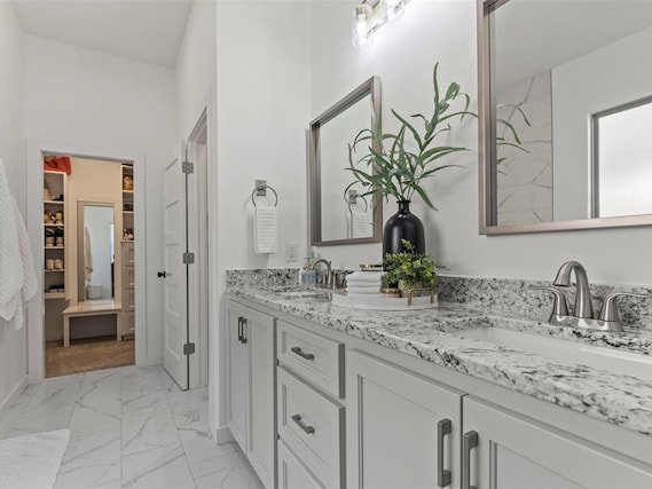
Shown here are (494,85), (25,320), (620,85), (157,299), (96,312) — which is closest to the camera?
(620,85)

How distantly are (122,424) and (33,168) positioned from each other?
7.24 ft

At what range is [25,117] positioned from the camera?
10.1 ft

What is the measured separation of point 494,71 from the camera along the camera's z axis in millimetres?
1277

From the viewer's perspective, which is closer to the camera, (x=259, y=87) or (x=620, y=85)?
(x=620, y=85)

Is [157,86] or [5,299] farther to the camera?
[157,86]

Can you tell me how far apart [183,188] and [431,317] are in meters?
2.35

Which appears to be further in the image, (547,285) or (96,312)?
(96,312)

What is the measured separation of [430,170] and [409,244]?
0.34m

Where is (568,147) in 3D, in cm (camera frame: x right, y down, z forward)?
(69, -28, 108)

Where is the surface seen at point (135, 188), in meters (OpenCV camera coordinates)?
(-1.76, -0.52, 3.48)

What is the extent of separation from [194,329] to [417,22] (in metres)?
2.46

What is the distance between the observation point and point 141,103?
11.6ft

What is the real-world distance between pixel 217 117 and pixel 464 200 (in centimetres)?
143

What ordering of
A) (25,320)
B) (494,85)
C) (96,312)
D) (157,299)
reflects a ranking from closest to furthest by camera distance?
(494,85)
(25,320)
(157,299)
(96,312)

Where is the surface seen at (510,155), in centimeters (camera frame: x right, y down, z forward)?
(59, -29, 123)

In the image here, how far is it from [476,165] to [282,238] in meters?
1.27

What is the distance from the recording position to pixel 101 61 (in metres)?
3.36

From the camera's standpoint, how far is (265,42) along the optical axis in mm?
2233

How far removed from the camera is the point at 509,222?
1.21 metres

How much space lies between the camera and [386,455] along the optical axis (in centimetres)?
86

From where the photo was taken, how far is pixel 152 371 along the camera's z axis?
3.31 m

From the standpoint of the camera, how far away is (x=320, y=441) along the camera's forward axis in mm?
1115
